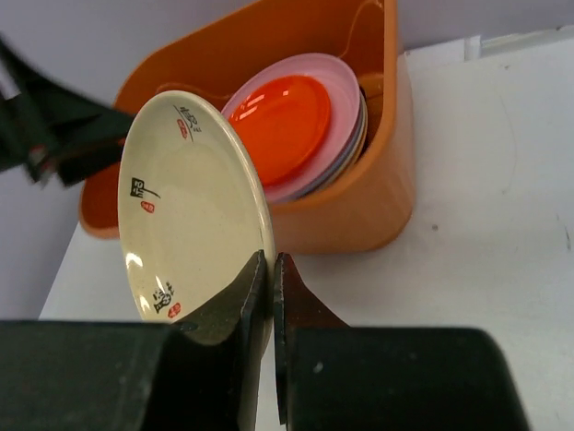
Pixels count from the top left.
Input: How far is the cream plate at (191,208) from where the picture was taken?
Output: around 200 millimetres
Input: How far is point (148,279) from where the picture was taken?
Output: around 227 millimetres
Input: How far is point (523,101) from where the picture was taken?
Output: around 380 millimetres
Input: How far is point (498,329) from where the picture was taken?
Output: around 309 millimetres
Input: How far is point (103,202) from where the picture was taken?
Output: around 453 millimetres
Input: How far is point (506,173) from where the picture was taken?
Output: around 359 millimetres
